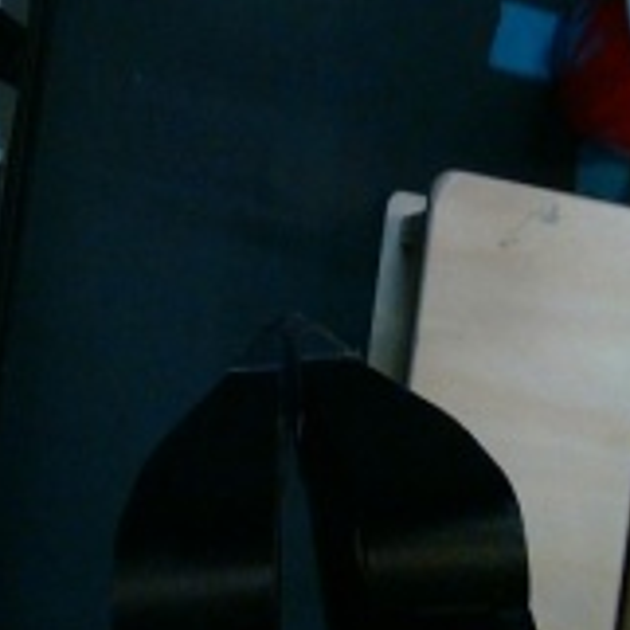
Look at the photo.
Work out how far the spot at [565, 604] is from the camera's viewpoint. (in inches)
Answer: Close to 8.0 inches.
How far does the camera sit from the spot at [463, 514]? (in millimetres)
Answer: About 76 millimetres from the camera.
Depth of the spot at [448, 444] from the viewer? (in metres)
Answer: 0.086 metres.
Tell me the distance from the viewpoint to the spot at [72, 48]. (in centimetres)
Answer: It's about 29.4 centimetres away.
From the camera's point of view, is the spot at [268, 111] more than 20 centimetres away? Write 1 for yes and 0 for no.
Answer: 1
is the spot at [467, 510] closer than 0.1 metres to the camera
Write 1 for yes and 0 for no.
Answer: 1
